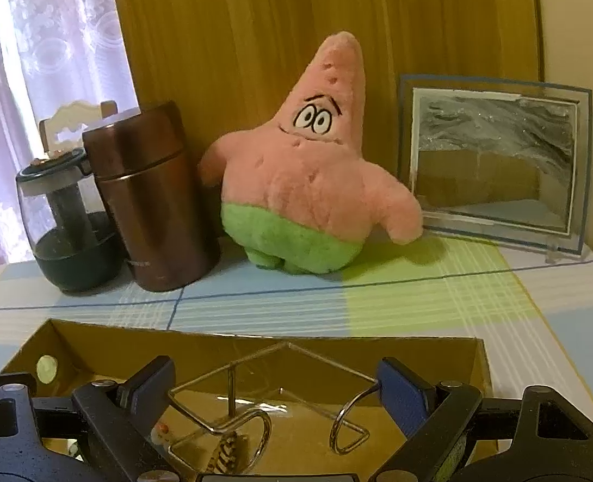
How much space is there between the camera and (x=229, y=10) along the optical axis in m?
0.40

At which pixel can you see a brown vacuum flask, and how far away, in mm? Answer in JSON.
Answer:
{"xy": [153, 199], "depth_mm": 395}

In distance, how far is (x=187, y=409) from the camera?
26.8 cm

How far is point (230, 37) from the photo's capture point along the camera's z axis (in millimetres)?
410

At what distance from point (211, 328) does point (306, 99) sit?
0.791 feet

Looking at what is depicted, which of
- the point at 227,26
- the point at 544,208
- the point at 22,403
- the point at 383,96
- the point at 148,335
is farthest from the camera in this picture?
the point at 383,96

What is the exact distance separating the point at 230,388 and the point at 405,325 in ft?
0.50

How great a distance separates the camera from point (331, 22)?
1.319 ft

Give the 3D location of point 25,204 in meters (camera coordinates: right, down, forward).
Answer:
(-0.323, -0.049, 0.409)

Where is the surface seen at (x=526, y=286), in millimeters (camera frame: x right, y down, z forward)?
(218, 40, 340)

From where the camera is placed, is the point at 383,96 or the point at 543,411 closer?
the point at 543,411

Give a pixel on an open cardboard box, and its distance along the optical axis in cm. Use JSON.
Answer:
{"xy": [257, 344], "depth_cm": 25.1}

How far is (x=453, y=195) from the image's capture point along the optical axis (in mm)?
420

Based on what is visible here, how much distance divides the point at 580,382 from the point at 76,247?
1.699 feet

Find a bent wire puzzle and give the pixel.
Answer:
(232,402)

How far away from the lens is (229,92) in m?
0.44

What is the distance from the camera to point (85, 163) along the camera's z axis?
0.41 m

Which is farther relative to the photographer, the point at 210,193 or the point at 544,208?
the point at 210,193

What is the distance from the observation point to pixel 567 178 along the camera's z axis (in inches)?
13.59

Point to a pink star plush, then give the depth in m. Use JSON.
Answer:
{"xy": [311, 183], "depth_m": 0.356}

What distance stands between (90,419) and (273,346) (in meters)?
0.18

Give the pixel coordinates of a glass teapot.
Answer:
(72, 227)
